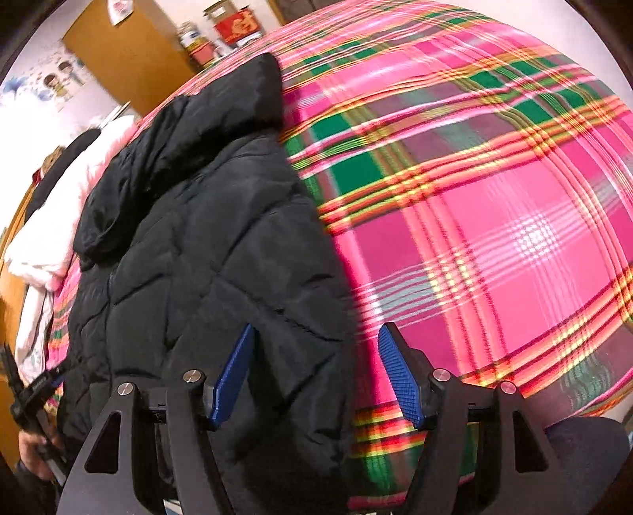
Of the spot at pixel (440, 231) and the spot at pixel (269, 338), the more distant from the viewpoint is the spot at pixel (440, 231).
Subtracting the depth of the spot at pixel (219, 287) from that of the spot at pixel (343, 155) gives 51 millimetres.
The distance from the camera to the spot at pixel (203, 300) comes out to 145 millimetres.
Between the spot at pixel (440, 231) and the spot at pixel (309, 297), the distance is 90 millimetres.
